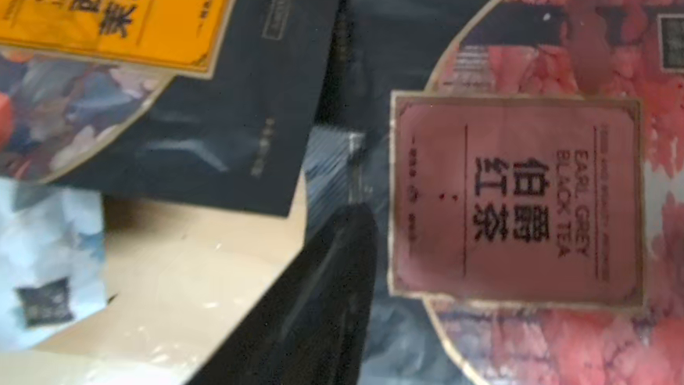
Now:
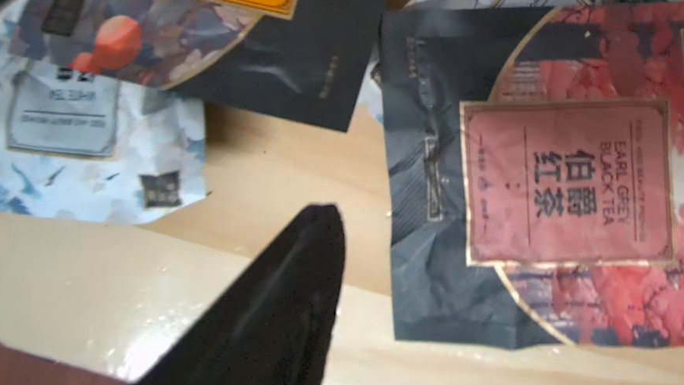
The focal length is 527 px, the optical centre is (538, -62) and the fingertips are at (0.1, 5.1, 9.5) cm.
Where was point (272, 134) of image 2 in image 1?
[193, 216]
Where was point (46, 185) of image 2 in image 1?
out of view
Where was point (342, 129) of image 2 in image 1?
[281, 214]
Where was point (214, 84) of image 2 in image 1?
[113, 169]
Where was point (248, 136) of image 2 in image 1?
[163, 219]
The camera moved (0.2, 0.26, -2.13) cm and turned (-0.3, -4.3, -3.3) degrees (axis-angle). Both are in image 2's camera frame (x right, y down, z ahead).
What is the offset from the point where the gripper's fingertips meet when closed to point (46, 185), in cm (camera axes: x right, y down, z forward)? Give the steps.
Same point in image 1: out of view, so can't triangulate
Estimated depth ≈ 14.0 cm
Right of the camera ≈ -13.1 cm
Down from the camera ≈ 6.1 cm
Offset = (right, down, depth) - fingertips = (-13.1, 6.1, 14.0) - (0.1, 5.1, 9.5) = (-13.2, 1.0, 4.5) cm
If I closed now, would that point be between the fingertips? no
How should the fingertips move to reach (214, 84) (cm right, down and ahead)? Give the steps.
Same point in image 1: (113, 169)
Lens distortion: small
Without the rotation = (113, 169) rotated by (0.3, 4.3, 3.3) degrees = (164, 131)
Parallax in x = 164 - 214 = -50 px
Pixels from centre = 164 - 538 = -374 px
Depth = (focal length · move right - pixels from centre · move ahead) / parallax = (527 · 0.2 - (-374) · (-2.13)) / (-50) = (105.4 - 796.62) / (-50) = -691.22 / (-50) = 13.8 cm
Right of the camera ≈ -8.5 cm
Down from the camera ≈ 3.6 cm
Offset = (right, down, depth) - fingertips = (-8.5, 3.6, 13.8) - (0.1, 5.1, 9.5) = (-8.6, -1.5, 4.3) cm
If I closed now, would that point be between the fingertips? no
